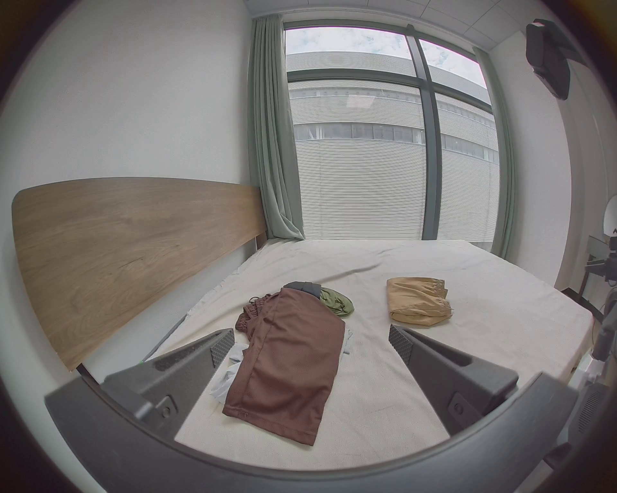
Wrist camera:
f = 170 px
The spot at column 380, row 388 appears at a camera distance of 272 millimetres.
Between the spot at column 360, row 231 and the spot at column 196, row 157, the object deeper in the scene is the spot at column 360, row 231.
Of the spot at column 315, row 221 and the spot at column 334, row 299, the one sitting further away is the spot at column 315, row 221.
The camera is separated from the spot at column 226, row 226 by 860 millimetres.
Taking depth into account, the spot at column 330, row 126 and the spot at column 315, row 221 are 890 millimetres apart.
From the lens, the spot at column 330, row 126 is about 1284 millimetres away.
